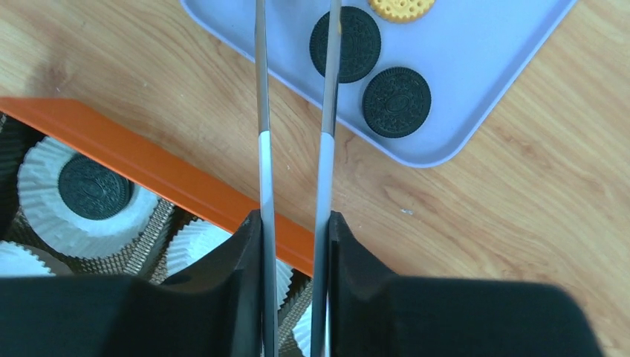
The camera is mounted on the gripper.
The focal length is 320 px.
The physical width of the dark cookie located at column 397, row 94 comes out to two inches.
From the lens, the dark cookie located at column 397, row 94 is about eight inches away.
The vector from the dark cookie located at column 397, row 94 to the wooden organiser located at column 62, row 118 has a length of eight inches.
